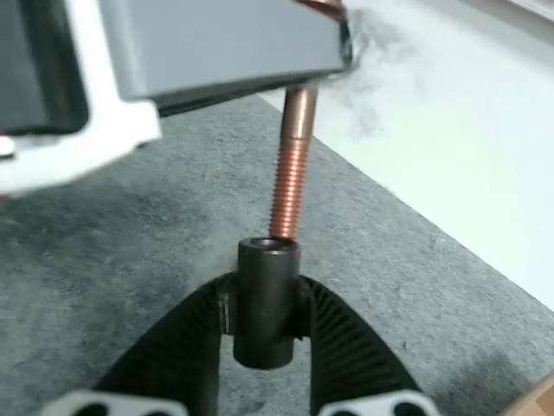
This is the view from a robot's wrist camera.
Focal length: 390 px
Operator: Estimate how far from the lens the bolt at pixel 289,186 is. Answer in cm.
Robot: The camera is 12.6 cm from the bolt at pixel 289,186.
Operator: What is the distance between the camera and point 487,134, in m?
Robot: About 0.433 m.
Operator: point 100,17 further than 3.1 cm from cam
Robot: yep
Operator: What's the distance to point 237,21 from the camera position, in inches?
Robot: Roughly 3.7 in from the viewpoint.
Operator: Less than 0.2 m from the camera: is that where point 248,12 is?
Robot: yep
